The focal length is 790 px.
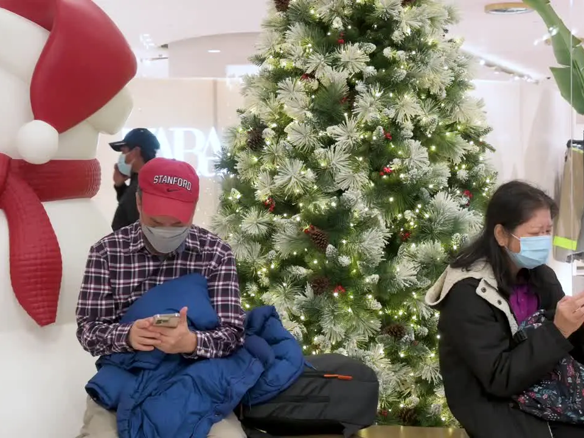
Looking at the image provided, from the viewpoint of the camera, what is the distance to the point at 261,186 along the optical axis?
151 inches

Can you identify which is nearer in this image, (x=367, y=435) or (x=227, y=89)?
(x=367, y=435)

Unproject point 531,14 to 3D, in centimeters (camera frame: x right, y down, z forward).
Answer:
(264, -225, 883)

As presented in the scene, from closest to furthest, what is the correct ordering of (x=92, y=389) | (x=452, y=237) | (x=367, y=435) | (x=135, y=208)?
(x=92, y=389), (x=367, y=435), (x=452, y=237), (x=135, y=208)

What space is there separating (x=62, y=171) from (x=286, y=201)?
4.12 feet

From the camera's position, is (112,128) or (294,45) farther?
(294,45)

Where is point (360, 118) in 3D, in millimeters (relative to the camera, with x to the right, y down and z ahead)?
(319, -468, 3708)

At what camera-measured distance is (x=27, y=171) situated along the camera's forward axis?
2.90 metres

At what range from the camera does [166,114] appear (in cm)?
690

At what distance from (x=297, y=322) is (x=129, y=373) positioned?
153 cm

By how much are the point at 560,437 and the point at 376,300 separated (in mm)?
1427

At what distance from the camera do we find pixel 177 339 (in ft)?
7.41

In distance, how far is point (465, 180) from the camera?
3978 mm

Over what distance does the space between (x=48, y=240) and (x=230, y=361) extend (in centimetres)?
87

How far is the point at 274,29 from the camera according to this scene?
13.2 ft

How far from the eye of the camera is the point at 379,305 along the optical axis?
3.68 meters

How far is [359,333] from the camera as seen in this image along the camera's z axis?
366cm

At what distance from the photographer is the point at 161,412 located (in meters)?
2.21

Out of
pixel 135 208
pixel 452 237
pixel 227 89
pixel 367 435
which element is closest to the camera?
pixel 367 435

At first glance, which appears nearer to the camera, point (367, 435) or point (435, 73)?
point (367, 435)

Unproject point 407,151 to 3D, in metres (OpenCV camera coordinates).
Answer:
(0.54, -0.32, 3.73)

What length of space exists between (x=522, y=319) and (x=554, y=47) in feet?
10.9

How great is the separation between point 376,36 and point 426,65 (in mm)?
275
